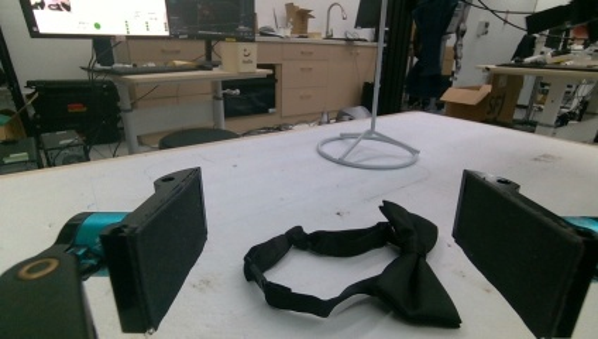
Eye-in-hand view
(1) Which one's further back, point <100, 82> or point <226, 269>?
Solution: point <100, 82>
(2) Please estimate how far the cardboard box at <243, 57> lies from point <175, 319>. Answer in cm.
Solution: 157 centimetres
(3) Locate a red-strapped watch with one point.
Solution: No red-strapped watch in view, so I can't say.
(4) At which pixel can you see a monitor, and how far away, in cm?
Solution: <99, 17>, 136 centimetres
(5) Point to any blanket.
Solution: I don't see the blanket anywhere in the frame.
